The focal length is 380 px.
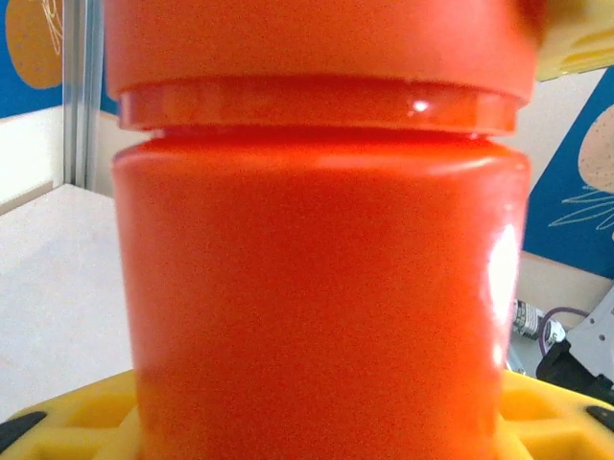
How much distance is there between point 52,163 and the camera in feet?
2.086

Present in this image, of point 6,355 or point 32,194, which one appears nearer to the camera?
point 6,355

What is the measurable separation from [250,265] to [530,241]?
750mm

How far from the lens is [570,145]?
0.599 metres

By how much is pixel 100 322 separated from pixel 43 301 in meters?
0.070

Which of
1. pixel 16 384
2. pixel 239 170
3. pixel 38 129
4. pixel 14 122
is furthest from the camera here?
pixel 38 129

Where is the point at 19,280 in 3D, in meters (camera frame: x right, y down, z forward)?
(-0.339, 0.060, 0.440)

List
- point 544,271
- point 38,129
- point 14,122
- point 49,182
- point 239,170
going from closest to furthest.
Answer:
point 239,170
point 14,122
point 38,129
point 49,182
point 544,271

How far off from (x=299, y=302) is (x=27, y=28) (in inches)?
25.70

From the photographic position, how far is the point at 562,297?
2.342 feet

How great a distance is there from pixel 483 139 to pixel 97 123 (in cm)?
74.0

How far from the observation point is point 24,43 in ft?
1.659

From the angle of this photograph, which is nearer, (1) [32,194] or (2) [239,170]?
(2) [239,170]

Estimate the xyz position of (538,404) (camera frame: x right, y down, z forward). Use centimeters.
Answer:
(4.2, 3.2, 6.8)

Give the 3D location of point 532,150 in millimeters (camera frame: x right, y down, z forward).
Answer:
(368, -128, 610)

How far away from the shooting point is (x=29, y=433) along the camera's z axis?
5.8cm

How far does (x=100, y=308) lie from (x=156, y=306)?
457mm

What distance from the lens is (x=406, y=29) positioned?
1.60 inches

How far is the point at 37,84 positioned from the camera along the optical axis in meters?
0.550

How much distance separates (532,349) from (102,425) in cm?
73.3

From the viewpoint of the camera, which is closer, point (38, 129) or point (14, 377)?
point (14, 377)

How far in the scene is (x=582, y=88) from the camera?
0.564 metres

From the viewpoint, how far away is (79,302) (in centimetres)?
43.9
